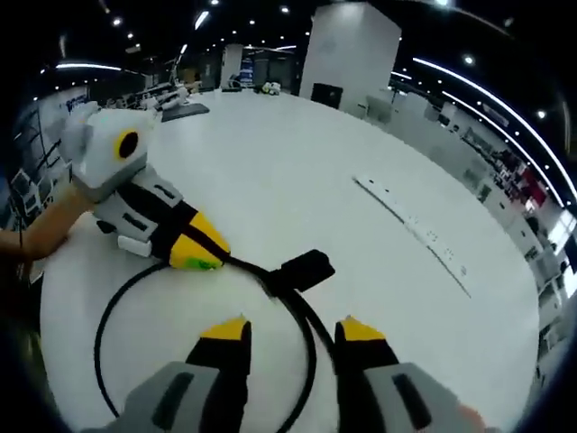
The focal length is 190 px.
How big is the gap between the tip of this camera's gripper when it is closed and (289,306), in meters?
0.030

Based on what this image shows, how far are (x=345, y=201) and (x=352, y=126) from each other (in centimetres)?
54.9

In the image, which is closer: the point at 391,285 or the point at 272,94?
the point at 391,285

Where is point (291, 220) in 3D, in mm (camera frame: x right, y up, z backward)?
(1, 10, -226)

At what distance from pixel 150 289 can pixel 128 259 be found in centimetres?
5.3

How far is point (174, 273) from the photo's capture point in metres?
0.154

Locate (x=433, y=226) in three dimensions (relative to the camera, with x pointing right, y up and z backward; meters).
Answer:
(0.250, 0.004, -0.266)

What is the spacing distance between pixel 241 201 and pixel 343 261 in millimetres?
145

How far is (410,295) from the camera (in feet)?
0.565

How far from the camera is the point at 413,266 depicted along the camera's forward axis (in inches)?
7.93

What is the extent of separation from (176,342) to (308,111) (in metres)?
0.889

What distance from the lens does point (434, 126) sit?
138.7 cm

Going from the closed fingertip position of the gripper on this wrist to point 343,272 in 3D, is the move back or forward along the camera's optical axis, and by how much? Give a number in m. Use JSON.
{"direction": "forward", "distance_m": 0.057}

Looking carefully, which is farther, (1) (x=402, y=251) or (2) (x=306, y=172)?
(2) (x=306, y=172)

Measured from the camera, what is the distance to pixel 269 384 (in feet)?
0.343

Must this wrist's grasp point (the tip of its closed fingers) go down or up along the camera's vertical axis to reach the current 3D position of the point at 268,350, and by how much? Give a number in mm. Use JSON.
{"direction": "down", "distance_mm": 38}

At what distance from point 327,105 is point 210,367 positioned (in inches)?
107.17

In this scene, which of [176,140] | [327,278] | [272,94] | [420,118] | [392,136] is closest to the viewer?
[327,278]

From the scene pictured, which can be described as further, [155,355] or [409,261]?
[409,261]

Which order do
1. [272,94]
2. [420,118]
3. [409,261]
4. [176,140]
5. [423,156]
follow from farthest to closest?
1. [420,118]
2. [272,94]
3. [423,156]
4. [176,140]
5. [409,261]

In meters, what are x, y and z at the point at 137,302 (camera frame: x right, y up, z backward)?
(-0.142, -0.068, -0.124)

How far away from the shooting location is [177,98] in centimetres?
63.0

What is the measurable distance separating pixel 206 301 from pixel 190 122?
581 mm

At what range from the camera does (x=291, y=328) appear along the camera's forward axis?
0.457 feet

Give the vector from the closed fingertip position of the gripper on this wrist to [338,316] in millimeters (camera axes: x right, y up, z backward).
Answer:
(31, -21, -24)

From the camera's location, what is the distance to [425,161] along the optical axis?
0.565 metres

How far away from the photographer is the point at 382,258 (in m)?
0.205
